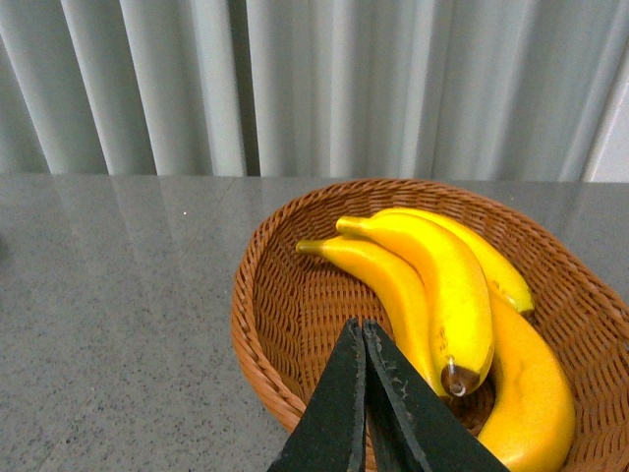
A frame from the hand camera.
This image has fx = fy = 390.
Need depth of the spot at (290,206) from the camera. From where the picture was taken, the spot at (290,206) is about 386 mm away.
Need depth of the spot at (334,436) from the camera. From where the picture was taken, the spot at (334,436) is about 64 mm away.
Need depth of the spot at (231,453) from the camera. From where the picture was taken, the spot at (231,453) is about 234 mm away.
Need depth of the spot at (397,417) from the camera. From where the picture was taken, the spot at (397,417) is about 67 mm away.
